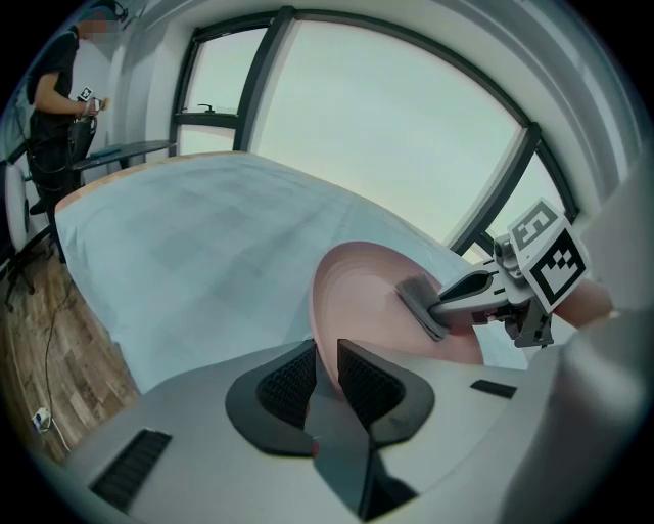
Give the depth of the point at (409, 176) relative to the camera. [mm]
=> Roughly 755 millimeters
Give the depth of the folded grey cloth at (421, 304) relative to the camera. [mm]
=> Roughly 191 millimeters
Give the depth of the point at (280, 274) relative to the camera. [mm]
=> Roughly 164 millimeters
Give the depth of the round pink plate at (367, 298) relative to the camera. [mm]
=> Roughly 170 millimeters
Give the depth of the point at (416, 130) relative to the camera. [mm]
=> Roughly 605 millimeters
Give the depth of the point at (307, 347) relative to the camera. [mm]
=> Roughly 93 millimeters
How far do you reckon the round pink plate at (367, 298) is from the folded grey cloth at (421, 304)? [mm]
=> Roughly 90 millimeters
